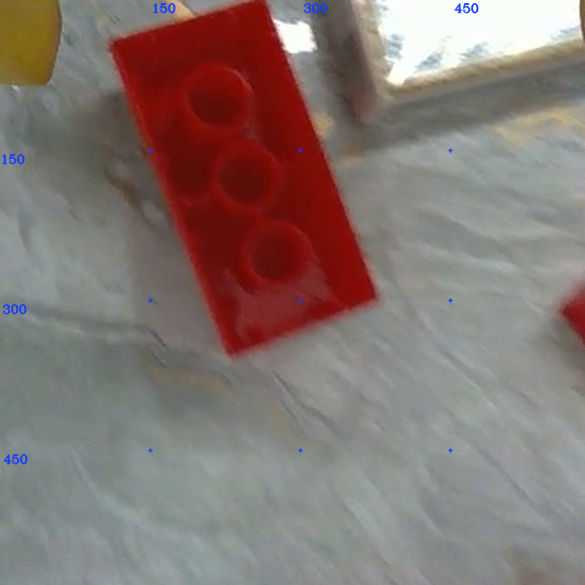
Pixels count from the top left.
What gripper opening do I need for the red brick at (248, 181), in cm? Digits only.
3.2
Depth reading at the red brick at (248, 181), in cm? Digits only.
13.6
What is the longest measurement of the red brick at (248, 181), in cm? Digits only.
6.3
